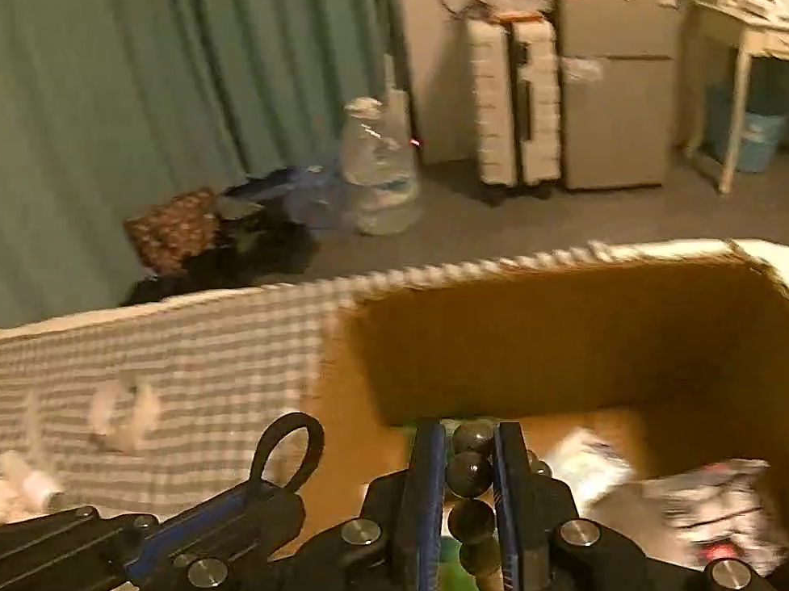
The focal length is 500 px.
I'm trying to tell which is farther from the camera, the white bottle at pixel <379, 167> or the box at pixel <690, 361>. The white bottle.
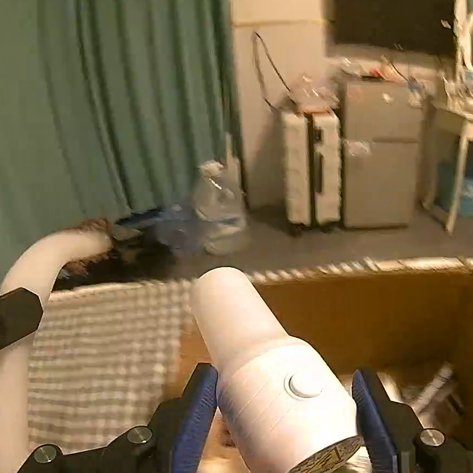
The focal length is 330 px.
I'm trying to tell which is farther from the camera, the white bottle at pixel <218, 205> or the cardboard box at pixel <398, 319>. The white bottle.
